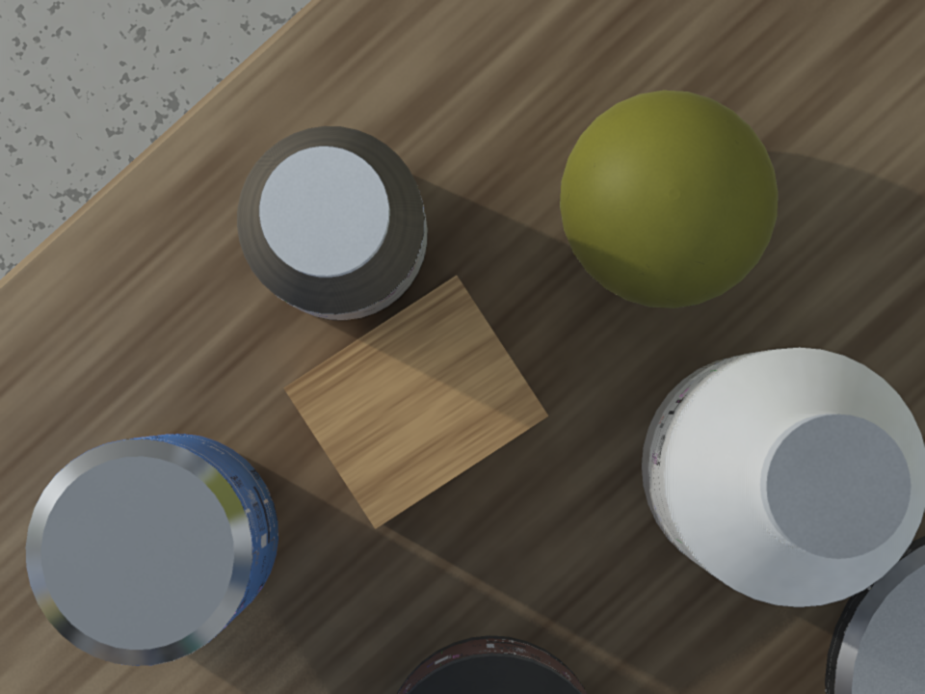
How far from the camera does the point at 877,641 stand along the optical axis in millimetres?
988

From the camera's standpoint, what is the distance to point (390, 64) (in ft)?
3.362

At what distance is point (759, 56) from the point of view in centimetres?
102.5

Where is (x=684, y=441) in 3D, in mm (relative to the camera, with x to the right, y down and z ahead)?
(51, 22, 880)

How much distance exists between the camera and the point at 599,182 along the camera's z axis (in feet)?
3.197

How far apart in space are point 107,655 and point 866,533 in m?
0.197

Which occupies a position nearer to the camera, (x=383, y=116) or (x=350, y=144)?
(x=350, y=144)

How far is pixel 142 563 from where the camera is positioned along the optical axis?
88.9cm

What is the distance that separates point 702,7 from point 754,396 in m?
0.191

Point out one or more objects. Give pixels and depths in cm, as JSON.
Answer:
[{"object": "can", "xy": [150, 547], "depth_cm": 88.9}]

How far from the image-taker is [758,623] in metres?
1.023

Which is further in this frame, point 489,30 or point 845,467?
point 489,30

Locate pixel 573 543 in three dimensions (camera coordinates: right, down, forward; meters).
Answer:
(0.030, 0.052, 1.023)

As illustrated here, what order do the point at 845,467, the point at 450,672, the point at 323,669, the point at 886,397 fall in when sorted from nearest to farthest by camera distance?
the point at 845,467, the point at 886,397, the point at 450,672, the point at 323,669

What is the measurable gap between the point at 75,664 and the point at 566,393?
150 millimetres

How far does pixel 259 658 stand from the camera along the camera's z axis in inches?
40.26

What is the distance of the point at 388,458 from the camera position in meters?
0.974
